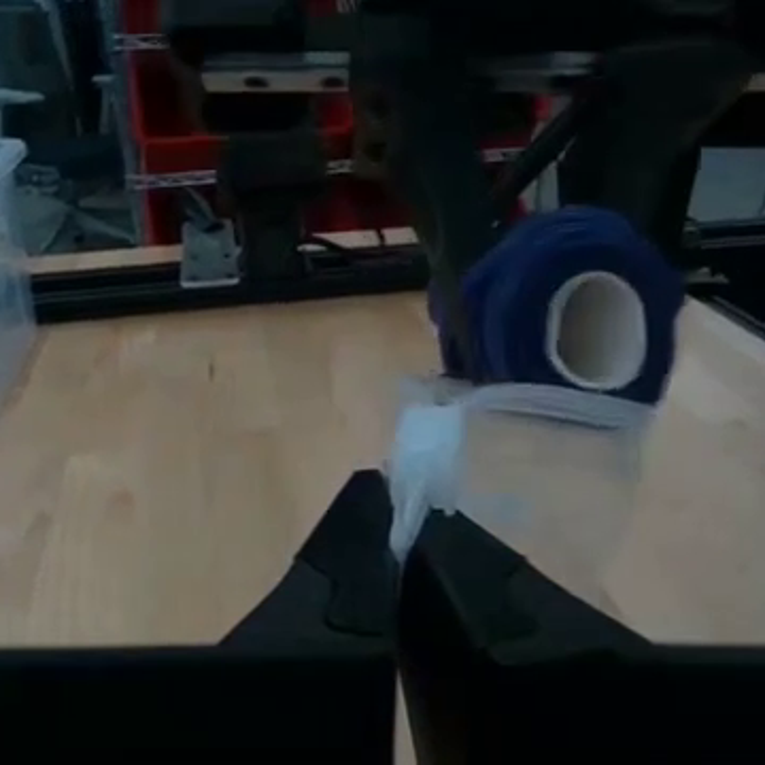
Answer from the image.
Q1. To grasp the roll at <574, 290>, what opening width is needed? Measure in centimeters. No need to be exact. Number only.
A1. 4

